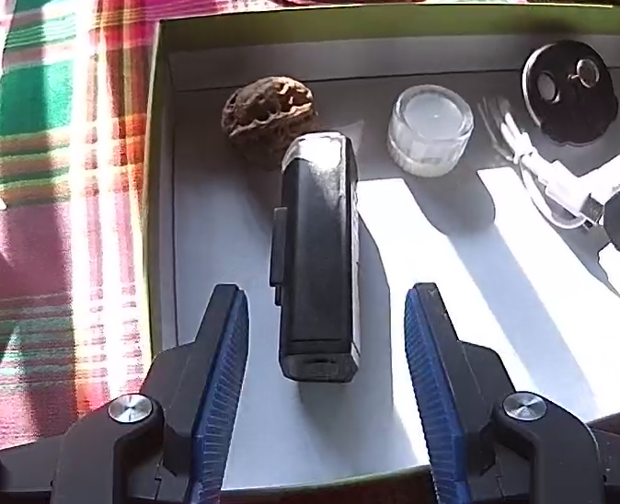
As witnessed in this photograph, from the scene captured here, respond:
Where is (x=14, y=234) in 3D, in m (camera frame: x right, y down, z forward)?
(-0.098, -0.003, 0.171)

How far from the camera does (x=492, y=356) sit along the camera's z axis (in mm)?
94

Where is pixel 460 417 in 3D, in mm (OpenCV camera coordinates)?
(22, 25, 80)

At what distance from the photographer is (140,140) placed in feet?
0.622

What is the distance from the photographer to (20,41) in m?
0.213

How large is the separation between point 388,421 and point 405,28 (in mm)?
132

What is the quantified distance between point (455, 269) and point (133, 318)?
9.7 centimetres

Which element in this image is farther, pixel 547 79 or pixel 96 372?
pixel 547 79

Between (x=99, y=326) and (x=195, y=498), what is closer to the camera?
(x=195, y=498)

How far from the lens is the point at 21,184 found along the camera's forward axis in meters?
0.179

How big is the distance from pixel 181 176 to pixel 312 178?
52 millimetres

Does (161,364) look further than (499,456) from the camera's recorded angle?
Yes

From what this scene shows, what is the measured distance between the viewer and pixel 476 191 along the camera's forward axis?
185mm

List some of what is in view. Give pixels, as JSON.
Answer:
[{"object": "shallow white-lined box", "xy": [164, 173]}]

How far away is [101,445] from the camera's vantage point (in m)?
0.076

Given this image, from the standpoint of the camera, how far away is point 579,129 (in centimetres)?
18.8

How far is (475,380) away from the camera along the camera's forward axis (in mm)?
87
